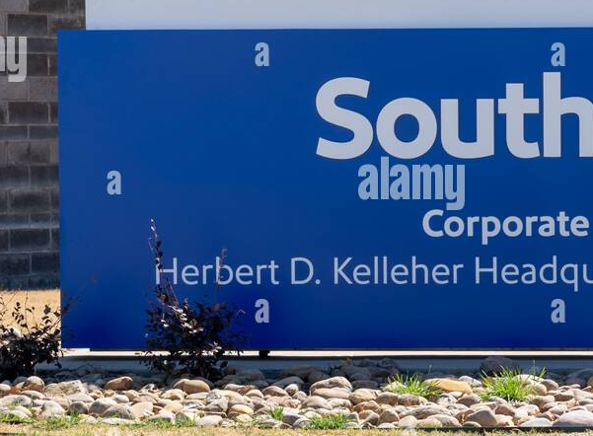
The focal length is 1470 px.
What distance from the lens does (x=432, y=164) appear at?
1143 centimetres

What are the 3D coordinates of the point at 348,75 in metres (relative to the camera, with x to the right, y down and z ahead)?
(0.41, -1.11, 11.49)

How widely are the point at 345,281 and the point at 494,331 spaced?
1.23m

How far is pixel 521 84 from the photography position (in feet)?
37.2

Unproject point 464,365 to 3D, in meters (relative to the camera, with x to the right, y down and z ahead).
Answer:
(1.30, 1.14, 11.35)

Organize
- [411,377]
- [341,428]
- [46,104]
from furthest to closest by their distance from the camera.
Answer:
[46,104] → [411,377] → [341,428]

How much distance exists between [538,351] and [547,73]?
2181mm

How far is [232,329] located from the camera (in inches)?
454

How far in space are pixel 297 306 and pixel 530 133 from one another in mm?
2260

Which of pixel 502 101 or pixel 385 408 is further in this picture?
pixel 502 101

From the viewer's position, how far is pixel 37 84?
1828 cm

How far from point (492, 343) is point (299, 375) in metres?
1.54

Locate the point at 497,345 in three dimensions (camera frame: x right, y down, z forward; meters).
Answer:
(1.57, 1.00, 11.38)

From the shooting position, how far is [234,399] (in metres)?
10.0

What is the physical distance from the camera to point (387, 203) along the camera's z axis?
11.4 metres

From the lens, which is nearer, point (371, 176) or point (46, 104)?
point (371, 176)

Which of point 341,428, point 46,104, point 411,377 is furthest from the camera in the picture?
point 46,104

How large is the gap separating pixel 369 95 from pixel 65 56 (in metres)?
2.39

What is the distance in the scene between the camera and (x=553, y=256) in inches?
446

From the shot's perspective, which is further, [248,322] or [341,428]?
[248,322]

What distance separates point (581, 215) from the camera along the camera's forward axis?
11.3 m

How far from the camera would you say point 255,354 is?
11.8m

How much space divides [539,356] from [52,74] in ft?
29.0
